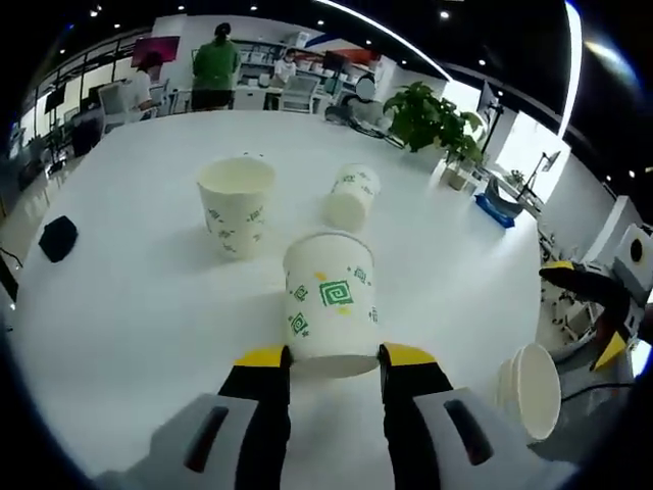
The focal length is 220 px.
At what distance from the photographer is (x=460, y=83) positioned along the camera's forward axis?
372.4 cm

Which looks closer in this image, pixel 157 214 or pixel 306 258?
pixel 306 258

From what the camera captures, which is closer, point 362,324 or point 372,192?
point 362,324

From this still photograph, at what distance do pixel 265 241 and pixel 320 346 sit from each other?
6.31 inches

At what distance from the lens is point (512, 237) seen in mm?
521

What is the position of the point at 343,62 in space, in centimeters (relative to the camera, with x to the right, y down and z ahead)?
(22.2, -331.6, 288.5)

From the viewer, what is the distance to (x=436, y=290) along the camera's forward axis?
0.803ft

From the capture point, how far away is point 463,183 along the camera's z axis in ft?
2.113

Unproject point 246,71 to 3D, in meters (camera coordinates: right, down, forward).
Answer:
(-1.877, -3.833, 3.353)

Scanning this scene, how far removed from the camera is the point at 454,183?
649mm

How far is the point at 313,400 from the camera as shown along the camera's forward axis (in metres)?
0.126

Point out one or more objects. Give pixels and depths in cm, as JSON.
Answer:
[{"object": "inverted cup", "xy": [330, 304], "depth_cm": 11.0}, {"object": "upright cup", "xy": [236, 204], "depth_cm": 15.2}, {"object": "toppled cup", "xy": [352, 196], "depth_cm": 25.6}]

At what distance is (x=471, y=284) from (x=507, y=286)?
0.126m

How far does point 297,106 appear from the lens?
2.446 metres

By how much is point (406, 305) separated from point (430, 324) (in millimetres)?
34

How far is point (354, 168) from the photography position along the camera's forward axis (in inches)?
11.48

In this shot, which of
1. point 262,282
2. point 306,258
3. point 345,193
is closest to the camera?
point 306,258

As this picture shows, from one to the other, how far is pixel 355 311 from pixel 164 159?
450 millimetres
